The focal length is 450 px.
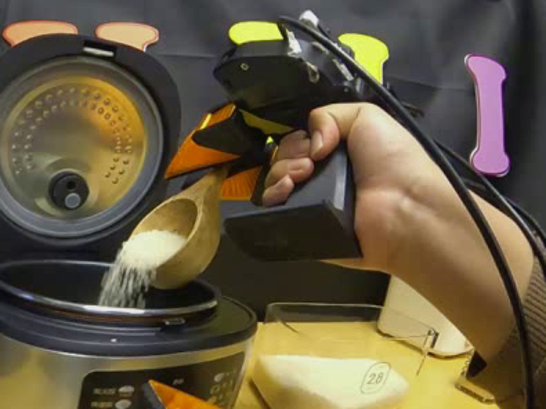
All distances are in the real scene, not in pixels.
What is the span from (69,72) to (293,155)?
22.6cm

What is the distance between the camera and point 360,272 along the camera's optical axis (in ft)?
2.815

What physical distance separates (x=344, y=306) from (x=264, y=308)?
16.5cm

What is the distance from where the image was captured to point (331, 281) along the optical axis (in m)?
0.845

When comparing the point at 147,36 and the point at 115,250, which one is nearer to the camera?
the point at 115,250

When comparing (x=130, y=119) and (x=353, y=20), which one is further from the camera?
(x=353, y=20)

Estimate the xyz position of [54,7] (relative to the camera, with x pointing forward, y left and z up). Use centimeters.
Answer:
(73.1, 39.2, 46.7)

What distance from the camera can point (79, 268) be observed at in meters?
0.368

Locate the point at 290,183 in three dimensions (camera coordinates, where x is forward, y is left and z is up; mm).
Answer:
(243, -10, 13)

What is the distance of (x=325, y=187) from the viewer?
0.228 metres

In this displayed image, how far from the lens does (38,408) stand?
0.620 feet

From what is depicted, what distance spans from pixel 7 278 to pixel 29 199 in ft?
0.352

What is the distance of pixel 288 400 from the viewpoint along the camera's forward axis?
0.405 metres

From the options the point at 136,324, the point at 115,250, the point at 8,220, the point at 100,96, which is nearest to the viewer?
the point at 136,324

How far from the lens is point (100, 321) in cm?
22.9

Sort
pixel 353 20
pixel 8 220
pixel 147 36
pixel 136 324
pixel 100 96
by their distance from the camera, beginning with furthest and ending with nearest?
1. pixel 353 20
2. pixel 147 36
3. pixel 100 96
4. pixel 8 220
5. pixel 136 324

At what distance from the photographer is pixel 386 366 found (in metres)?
0.419

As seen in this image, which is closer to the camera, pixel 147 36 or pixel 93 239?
pixel 93 239

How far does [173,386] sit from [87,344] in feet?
0.201

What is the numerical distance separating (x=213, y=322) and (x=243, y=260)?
505 millimetres

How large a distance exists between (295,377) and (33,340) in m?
0.289

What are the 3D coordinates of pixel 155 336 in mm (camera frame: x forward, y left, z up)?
(233, 62, -85)

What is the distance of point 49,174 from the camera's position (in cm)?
36.3
